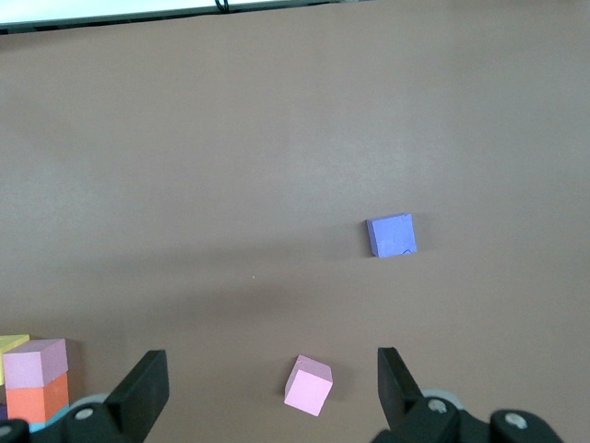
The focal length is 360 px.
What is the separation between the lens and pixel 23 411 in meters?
0.581

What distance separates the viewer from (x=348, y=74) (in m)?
0.596

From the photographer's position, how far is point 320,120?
0.602 metres

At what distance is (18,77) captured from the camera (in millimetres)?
610

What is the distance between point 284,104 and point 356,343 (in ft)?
1.405

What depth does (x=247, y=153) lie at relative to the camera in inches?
23.93

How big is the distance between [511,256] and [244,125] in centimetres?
50.6

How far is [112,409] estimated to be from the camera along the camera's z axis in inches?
4.38

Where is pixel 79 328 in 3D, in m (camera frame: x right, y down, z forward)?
(-0.388, 0.187, 0.631)

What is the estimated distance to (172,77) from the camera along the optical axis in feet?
1.983

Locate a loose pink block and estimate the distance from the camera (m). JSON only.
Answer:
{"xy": [308, 385], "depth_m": 0.563}

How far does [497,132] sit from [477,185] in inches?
3.74

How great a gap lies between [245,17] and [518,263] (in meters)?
0.623

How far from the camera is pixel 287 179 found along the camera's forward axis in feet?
1.996

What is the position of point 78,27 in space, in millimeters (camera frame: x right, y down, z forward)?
(-374, -335, 606)
